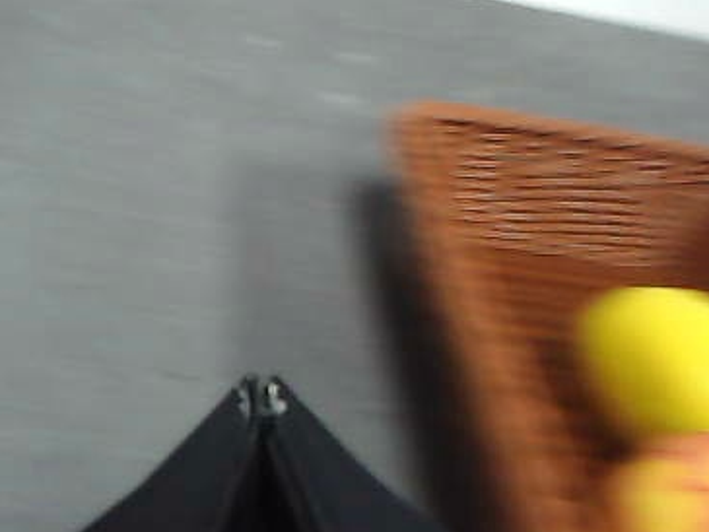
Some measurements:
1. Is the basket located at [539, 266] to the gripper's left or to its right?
Right
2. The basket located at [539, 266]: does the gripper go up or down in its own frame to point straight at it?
Down
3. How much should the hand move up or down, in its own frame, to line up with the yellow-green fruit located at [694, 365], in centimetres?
6.5 centimetres down
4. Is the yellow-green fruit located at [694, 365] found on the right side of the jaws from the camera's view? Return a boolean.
True
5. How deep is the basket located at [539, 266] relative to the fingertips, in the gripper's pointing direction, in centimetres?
26.3 centimetres
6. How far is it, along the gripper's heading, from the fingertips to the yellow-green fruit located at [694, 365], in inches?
5.4 inches
